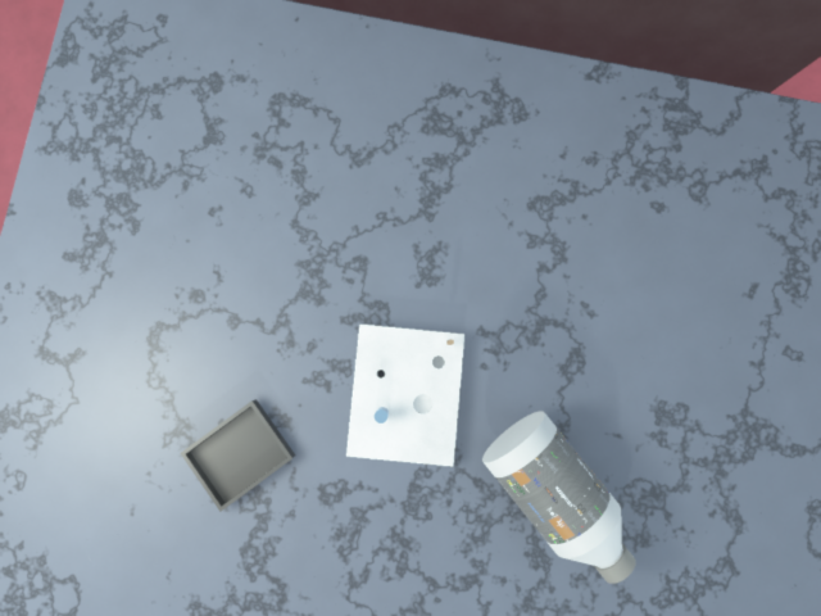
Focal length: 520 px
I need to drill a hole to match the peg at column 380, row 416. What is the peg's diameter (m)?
0.012
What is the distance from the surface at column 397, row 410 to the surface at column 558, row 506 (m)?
0.151
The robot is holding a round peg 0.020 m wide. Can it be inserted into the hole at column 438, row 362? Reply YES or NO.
NO
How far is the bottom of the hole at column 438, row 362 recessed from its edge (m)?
0.010
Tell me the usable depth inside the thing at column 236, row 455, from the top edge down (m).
0.010
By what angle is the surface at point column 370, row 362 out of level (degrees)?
0
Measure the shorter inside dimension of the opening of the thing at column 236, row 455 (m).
0.055
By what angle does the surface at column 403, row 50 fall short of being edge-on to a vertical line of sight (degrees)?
90
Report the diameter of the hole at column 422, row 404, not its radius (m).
0.017
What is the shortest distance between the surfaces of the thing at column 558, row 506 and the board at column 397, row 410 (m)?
0.025
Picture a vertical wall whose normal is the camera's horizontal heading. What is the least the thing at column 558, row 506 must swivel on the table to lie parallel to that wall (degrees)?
51
